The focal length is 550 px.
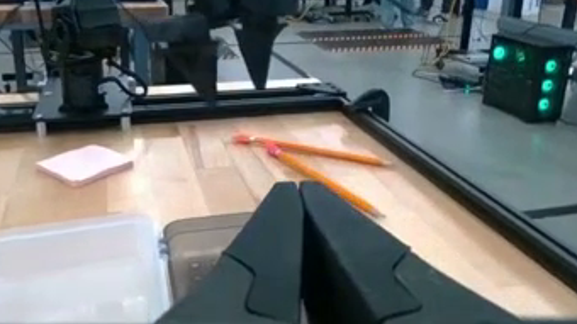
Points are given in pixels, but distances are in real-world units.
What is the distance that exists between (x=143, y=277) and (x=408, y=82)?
4.142 meters

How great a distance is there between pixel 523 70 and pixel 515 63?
78 mm

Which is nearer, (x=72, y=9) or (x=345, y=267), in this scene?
(x=345, y=267)

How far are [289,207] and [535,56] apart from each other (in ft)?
12.228

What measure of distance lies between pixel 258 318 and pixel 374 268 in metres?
0.019

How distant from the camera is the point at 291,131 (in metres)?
0.743

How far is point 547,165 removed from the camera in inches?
115.73

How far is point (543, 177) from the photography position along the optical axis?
9.199ft

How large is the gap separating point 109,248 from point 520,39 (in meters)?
3.580

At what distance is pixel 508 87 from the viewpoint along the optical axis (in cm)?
366.5

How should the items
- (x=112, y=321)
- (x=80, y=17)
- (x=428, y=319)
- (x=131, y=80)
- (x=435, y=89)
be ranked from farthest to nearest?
1. (x=435, y=89)
2. (x=131, y=80)
3. (x=80, y=17)
4. (x=112, y=321)
5. (x=428, y=319)

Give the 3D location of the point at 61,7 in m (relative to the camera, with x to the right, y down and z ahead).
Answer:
(-0.284, -0.193, 0.661)

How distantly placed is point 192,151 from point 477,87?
3.906m

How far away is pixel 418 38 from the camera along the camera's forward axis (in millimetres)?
5212

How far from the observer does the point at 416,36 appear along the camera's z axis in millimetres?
5260

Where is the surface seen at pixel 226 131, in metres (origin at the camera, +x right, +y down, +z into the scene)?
(-0.083, -0.041, 0.732)

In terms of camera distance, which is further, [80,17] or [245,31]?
[80,17]

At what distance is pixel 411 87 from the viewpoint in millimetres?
4217

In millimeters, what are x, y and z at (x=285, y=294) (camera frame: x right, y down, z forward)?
(0, 15, 65)

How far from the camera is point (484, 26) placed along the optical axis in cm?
489.5

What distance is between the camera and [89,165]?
1.976 feet

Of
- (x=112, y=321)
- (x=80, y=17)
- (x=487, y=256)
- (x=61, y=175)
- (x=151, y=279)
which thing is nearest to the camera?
(x=112, y=321)

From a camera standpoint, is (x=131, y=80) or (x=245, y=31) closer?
(x=245, y=31)
